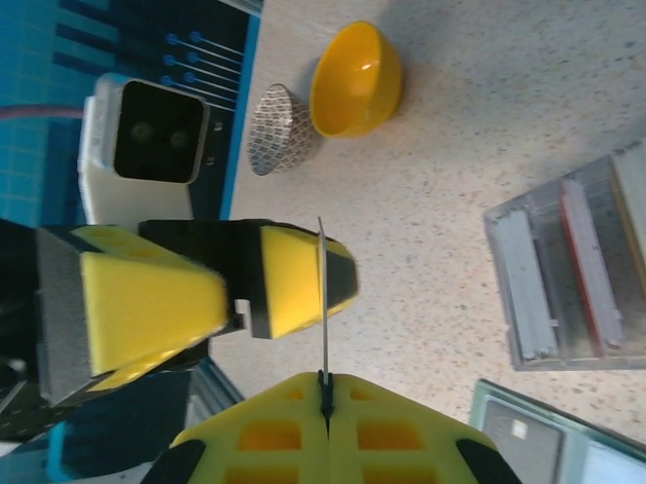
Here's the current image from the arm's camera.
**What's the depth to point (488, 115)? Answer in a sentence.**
From the viewpoint of this photo, point (488, 115) is 13 inches away.

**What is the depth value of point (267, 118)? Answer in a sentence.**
Point (267, 118) sits 22 inches from the camera.

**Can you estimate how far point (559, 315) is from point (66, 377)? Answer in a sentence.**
Taking depth into account, point (66, 377) and point (559, 315) are 11 inches apart.

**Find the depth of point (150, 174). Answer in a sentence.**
Along the camera's viewing axis, point (150, 174) is 7 inches out.

